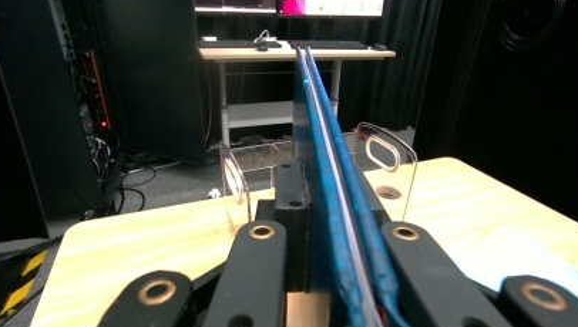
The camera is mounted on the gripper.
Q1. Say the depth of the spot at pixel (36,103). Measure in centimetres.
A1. 119 centimeters

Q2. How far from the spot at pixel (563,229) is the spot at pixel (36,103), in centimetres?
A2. 163 centimeters

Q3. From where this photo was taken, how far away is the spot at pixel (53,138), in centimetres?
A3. 126 centimeters

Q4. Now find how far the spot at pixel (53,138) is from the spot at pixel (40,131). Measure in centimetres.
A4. 5 centimeters

